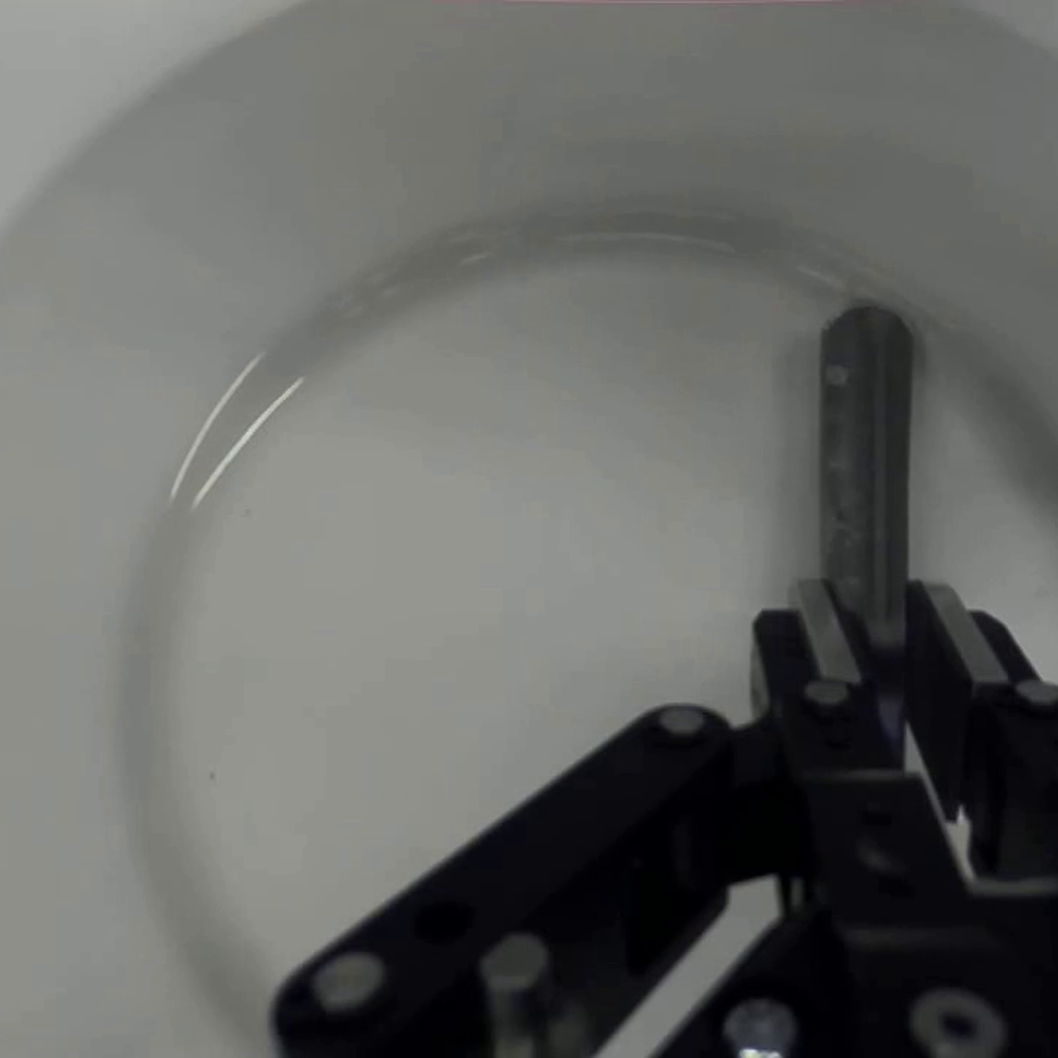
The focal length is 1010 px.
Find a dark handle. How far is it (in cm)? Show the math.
Pixel: (866, 456)
Endpoints: (819, 475), (908, 475)
Size in pixels = 908 - 819 = 89 px
Real size ≈ 1.5 cm
Depth = focal length * real size / size in pixels = 1010 * 1.5 / 89 = 17.0 cm
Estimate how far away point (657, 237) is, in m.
0.180
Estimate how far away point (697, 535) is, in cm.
18.1
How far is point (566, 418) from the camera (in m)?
0.181
